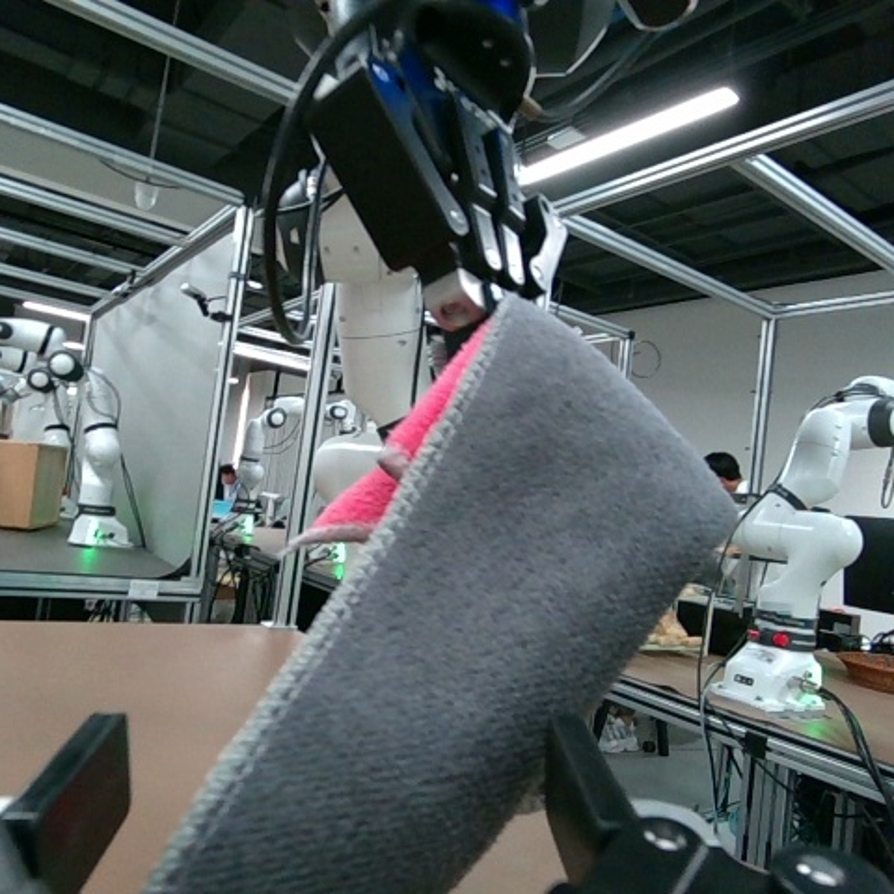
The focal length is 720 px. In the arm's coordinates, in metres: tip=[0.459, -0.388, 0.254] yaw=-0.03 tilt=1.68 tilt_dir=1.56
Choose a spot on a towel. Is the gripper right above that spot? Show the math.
Towel: pixel (501, 615)
Where the gripper would land: below the image
Gap right in the image ≈ 0.032 m
Gap up in the image ≈ -0.017 m (measured in the arm's xy plane; from this camera angle, the point appears above the landing spot)
Image right, in the arm's axes = (cos(yaw), sin(yaw)) = (cos(-0.03), sin(-0.03)) = (1.000, -0.030)
Image up, in the arm's axes = (-sin(yaw), cos(yaw)) = (0.030, 1.000)
Move = gap right × image right + gap up × image up = 0.032 × (1.000, -0.030) + (-0.017) × (0.030, 1.000) = (0.031, -0.018) m
Goal = tip + move = (0.459, -0.388) + (0.031, -0.018) = (0.490, -0.406) m
Distance to move = √(0.031² + (-0.018)²) = 0.036 m
Lined up (within 0.02 m)? 0.036 ≥ 0.02, so no
